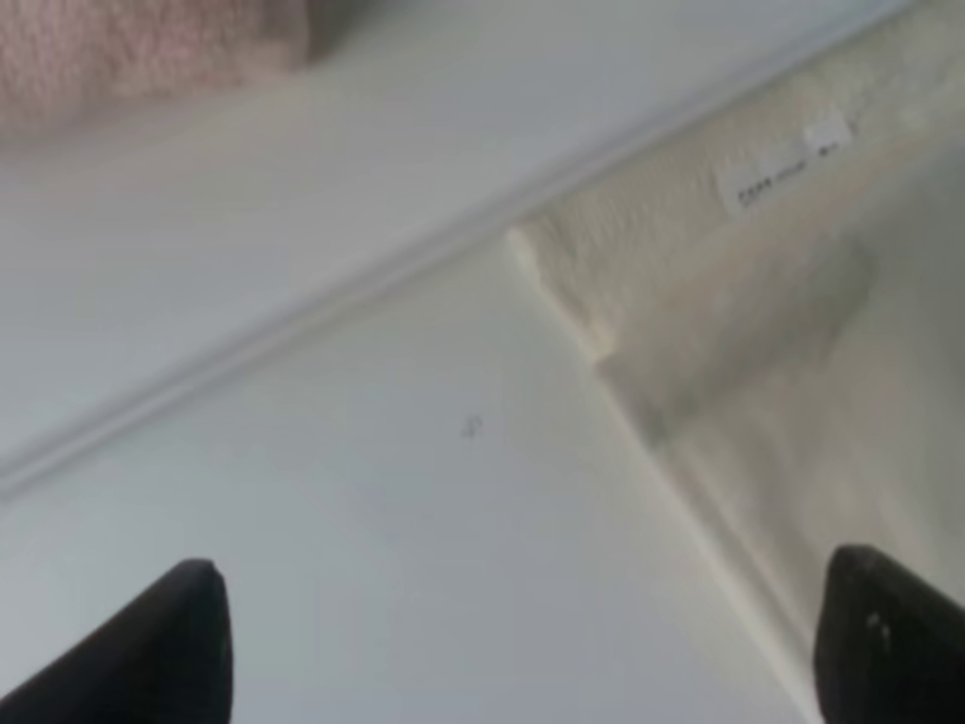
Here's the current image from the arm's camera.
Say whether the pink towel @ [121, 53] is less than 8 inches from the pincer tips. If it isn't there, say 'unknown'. Yes.
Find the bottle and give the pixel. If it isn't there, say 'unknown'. unknown
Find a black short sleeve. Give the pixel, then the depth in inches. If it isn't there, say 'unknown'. unknown
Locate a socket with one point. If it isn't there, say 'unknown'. unknown
